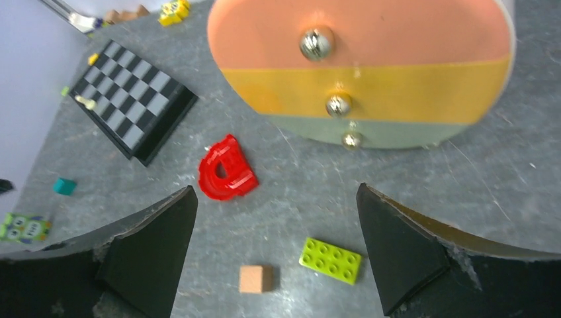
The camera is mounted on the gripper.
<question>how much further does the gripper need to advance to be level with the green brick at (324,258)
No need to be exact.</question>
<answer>The green brick at (324,258) is 4 cm ahead.</answer>
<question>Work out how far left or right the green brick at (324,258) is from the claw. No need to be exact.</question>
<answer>Best guess: 5 cm right.</answer>
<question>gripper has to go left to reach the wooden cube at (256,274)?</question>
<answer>yes</answer>
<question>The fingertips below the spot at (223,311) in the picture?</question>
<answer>No.</answer>
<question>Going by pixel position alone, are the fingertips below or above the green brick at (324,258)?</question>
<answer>In the photo, the fingertips are above the green brick at (324,258).</answer>
